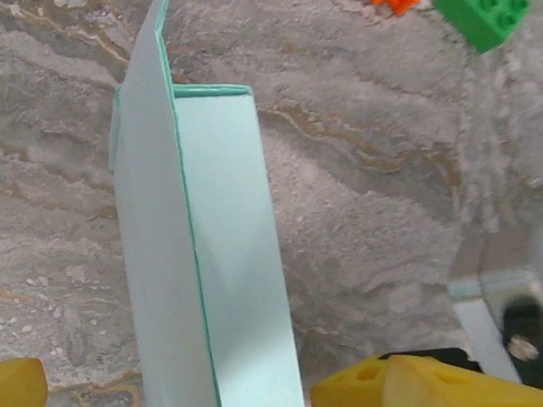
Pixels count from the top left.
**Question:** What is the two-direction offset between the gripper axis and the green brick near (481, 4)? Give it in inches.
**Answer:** right by 6.4 in, up by 3.0 in

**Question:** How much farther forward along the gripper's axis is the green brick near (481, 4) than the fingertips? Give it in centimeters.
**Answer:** approximately 22.5 cm

